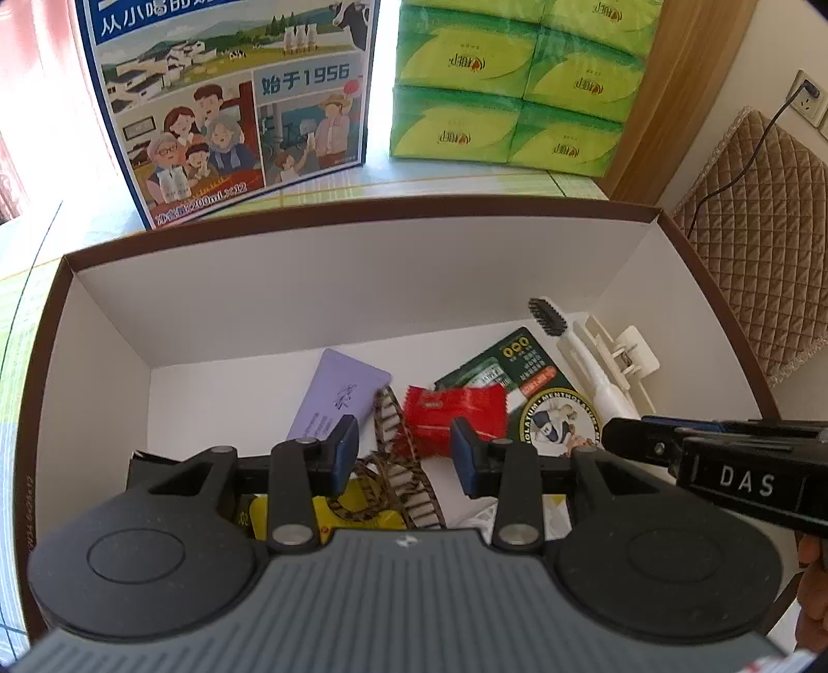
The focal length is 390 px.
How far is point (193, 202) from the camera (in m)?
0.287
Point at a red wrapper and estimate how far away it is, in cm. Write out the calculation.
Pixel: (429, 412)
Edge pixels: (407, 422), (506, 419)
Span in the image = sqrt((506 - 407)^2 + (422 - 419)^2) = 99 px
Physical span: about 5.5 cm
Depth = focal length * physical span / span in the image = 390 * 5.5 / 99 = 21.7 cm
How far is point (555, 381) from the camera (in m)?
0.253
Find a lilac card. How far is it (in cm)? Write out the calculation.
Pixel: (343, 386)
Edge pixels: (307, 392), (365, 417)
Span in the image = sqrt((365 - 307)^2 + (417 - 392)^2) = 63 px
Physical span: about 3.8 cm
Depth = focal length * physical span / span in the image = 390 * 3.8 / 63 = 23.5 cm
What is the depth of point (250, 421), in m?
0.217
